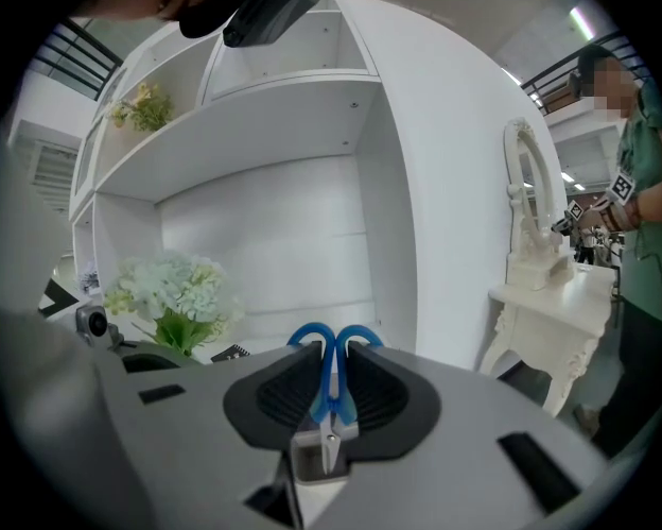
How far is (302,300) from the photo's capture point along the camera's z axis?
0.451 m

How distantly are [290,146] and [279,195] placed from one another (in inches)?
5.32

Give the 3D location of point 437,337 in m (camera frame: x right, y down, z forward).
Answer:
(0.173, 0.118, 0.218)

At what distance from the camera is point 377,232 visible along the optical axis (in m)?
0.340

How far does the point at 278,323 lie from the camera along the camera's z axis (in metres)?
0.444

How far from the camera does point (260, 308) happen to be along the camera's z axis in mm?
450

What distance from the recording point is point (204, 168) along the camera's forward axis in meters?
0.319

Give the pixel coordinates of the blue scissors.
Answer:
(330, 402)

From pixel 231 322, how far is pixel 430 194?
329 mm

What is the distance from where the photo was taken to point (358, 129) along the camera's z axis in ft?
0.940

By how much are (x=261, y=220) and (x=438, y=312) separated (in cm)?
46.0

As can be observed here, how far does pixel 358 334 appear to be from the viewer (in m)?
0.113

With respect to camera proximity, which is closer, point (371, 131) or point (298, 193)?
point (371, 131)

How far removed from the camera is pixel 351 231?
0.434 metres

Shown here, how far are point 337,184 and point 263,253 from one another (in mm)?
282

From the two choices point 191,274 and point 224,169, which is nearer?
point 191,274

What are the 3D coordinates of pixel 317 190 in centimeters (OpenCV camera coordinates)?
(-3.7, -20.4, 41.5)

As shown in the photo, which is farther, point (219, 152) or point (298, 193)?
point (298, 193)
